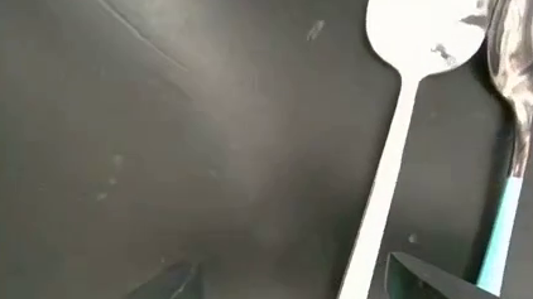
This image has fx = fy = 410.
For the fingers to line up with the spoon at (x=427, y=13), the hand should shift 41 millimetres to the right.
In the pointing direction, the distance still to close between the jaws and the spoon at (x=427, y=13) is 48 millimetres.
In the gripper's forward direction, the gap from the tips to the teal handle at (x=491, y=271) measures 20 millimetres.
With the gripper as reference, the teal handle at (x=491, y=271) sits to the right.
